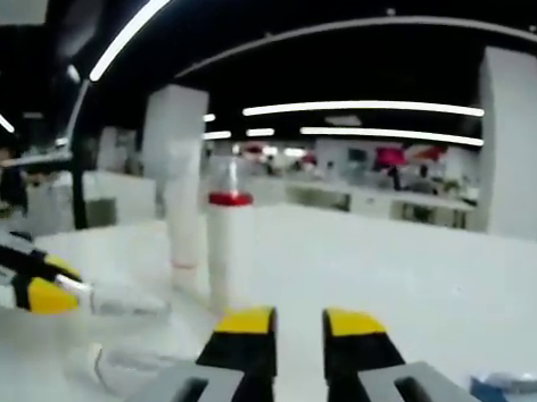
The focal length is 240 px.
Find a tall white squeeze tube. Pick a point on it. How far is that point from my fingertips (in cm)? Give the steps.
Where the fingertips would meet: at (321, 302), depth ≈ 12.8 cm
Tall white squeeze tube: at (230, 210), depth ≈ 21.9 cm
Forward = object depth − fingertip depth = 21.9 − 12.8 = 9.1 cm
Right of the fingertips ≈ -7.8 cm
Down from the fingertips ≈ -4.9 cm
Distance = √(forward² + right² + down²) = √(9.1² + (-7.8)² + (-4.9)²) = 12.9 cm
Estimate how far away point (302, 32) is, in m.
2.411
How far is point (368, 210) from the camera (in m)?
2.211
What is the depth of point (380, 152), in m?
4.643
